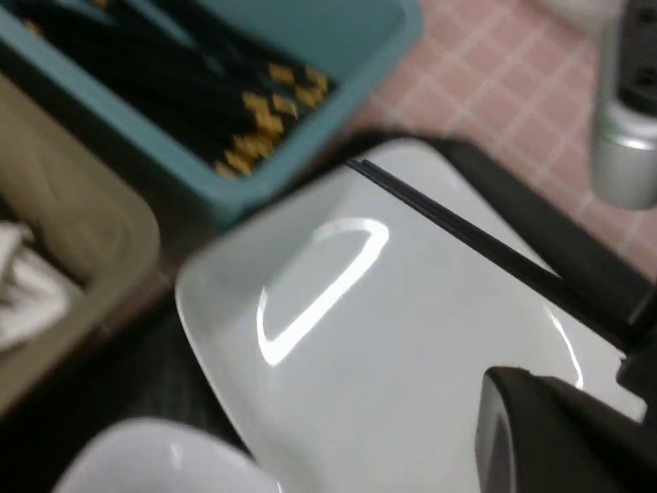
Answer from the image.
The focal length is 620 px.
Operator: Guess how far the spot at x=354, y=184 is from the lens. Report lengths in mm. Leave out the unit.
Robot: 441
Operator: Distance of the spot at x=361, y=25 from the lens? Report lengths in mm. Leave out the unit.
Robot: 431
Operator: Could you tell me how far apart the spot at x=354, y=184 and the spot at x=154, y=392 really are? Report lengths in mm. Leave out the unit.
Robot: 199
Operator: I'd like to know which is nearer the camera: the spot at x=305, y=28 or the spot at x=187, y=259.
Robot: spot at x=187, y=259
Operator: How far is the spot at x=154, y=392 from me, looking through this camera? Report lengths in mm. Leave out the unit.
Robot: 341
Operator: What's the distance to the spot at x=380, y=263 from the camera position? Report lengths in mm. Leave out the unit.
Robot: 417
Operator: What's the depth to the spot at x=562, y=196? Report lengths in mm. Leave out the unit.
Robot: 465
